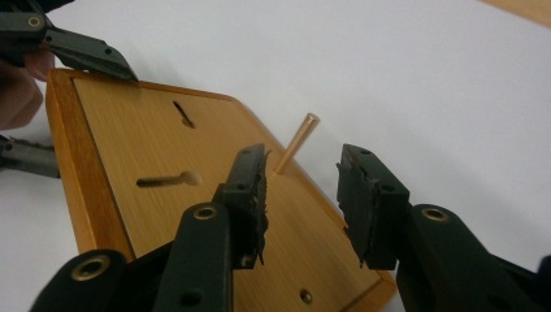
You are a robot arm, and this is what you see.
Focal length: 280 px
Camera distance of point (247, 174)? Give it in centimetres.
I'd say 7.7 centimetres.
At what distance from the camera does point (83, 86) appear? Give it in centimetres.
Its depth is about 14.3 centimetres.
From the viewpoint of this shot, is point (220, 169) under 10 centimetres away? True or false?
False
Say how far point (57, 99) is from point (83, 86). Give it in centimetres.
Just about 2.4 centimetres.
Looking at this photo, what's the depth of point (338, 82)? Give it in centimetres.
Estimated at 23.3 centimetres.
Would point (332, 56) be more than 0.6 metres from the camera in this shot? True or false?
False
